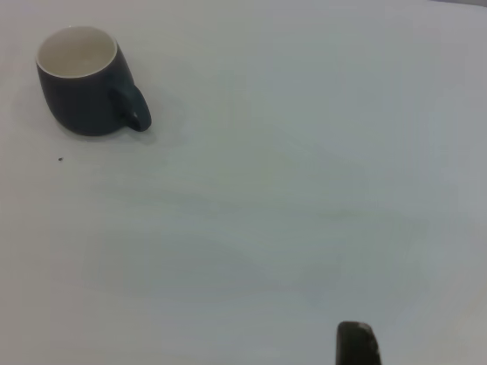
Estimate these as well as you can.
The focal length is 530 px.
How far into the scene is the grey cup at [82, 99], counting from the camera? The camera is 54.1 cm from the grey cup at [82, 99].
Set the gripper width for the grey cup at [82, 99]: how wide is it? roughly 9.4 cm
